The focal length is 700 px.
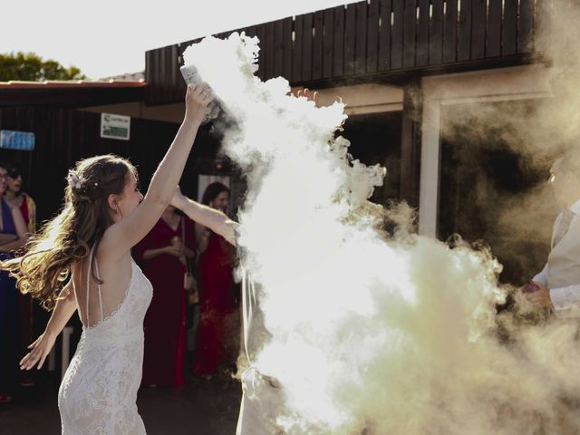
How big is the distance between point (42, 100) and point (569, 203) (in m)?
5.47

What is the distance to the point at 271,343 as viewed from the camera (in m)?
3.20

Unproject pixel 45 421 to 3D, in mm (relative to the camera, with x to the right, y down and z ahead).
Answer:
(-2021, 1691, 5828)

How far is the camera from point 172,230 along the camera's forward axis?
7250mm

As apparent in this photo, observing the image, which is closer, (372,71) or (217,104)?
(217,104)

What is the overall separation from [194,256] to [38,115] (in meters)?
2.27

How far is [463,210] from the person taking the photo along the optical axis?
20.0ft

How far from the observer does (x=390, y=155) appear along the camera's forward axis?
7.18 m

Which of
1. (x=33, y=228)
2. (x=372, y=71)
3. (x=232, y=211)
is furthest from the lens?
(x=232, y=211)

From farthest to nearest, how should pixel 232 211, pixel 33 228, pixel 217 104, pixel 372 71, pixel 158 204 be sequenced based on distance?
pixel 232 211
pixel 33 228
pixel 372 71
pixel 217 104
pixel 158 204

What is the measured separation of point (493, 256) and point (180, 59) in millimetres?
3817

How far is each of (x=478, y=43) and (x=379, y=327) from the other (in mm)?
2659

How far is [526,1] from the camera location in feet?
15.5

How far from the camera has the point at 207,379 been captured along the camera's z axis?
745cm

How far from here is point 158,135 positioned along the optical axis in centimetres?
858

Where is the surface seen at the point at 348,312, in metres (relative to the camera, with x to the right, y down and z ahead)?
(0.27, 0.44, 3.25)

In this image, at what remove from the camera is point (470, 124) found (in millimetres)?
5941

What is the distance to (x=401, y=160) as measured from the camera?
640 cm

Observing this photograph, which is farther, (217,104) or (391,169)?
(391,169)

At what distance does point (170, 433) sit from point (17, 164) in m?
2.96

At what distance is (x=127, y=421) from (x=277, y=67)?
4.11 meters

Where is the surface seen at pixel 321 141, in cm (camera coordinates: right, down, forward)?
(15, -37, 342)

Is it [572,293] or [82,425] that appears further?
[572,293]
